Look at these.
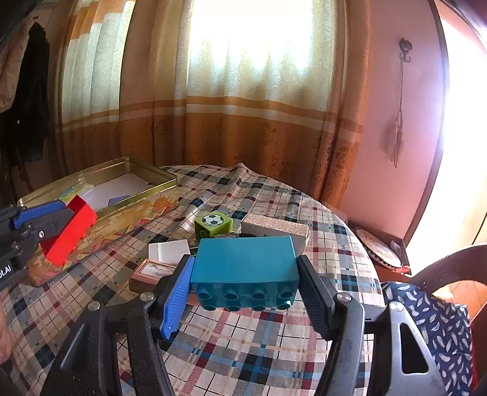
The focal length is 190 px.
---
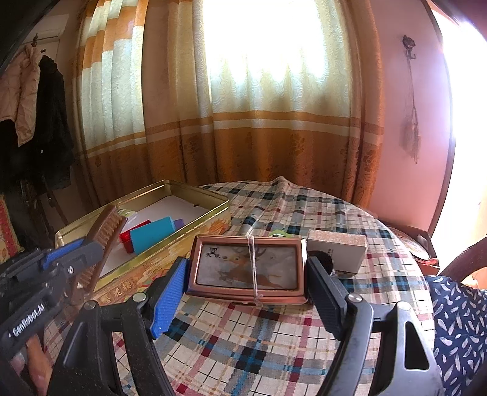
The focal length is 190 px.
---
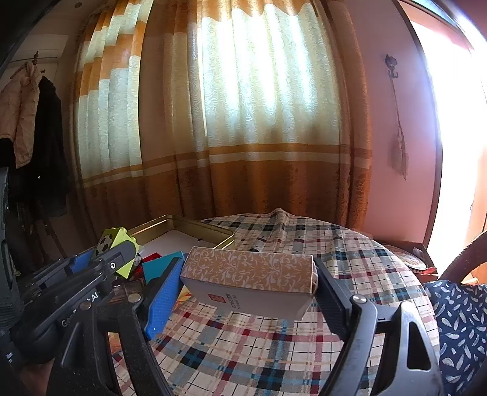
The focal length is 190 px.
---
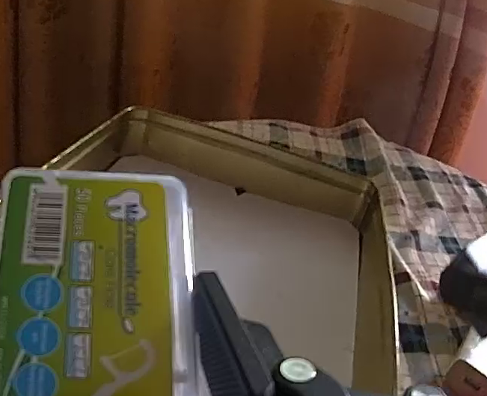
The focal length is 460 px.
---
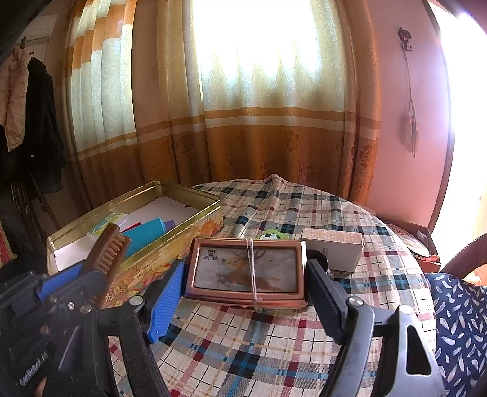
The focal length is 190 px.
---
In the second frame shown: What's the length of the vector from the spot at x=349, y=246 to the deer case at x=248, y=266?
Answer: Roughly 149 millimeters
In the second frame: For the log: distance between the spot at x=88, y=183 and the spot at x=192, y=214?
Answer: Roughly 1458 millimeters
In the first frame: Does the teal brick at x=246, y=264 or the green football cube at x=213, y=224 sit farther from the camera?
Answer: The green football cube
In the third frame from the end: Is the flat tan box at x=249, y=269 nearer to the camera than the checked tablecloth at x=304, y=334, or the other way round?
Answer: The flat tan box
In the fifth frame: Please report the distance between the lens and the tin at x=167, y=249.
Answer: Roughly 221 millimeters
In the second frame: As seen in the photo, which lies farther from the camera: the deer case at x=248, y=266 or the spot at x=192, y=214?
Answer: The spot at x=192, y=214
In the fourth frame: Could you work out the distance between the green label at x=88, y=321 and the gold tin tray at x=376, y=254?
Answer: Roughly 205 millimeters
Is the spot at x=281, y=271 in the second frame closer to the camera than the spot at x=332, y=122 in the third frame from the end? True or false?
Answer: True
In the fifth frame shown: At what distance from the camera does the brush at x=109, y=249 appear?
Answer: Roughly 117 millimeters
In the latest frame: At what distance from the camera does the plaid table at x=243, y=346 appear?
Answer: Roughly 133 millimeters
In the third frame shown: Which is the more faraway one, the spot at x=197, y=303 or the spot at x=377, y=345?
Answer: The spot at x=197, y=303
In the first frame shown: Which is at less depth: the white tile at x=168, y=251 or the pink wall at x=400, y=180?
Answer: The white tile
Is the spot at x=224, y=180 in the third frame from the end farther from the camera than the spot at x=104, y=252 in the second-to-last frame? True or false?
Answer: True
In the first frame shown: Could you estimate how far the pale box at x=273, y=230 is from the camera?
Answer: Roughly 212 millimeters
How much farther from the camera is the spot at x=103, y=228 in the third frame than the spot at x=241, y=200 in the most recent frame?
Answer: 718 millimeters
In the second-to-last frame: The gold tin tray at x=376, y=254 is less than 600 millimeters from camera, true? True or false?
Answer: True
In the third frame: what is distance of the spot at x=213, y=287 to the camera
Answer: Roughly 97 millimeters
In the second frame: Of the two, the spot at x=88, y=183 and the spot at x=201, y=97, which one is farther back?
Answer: The spot at x=88, y=183
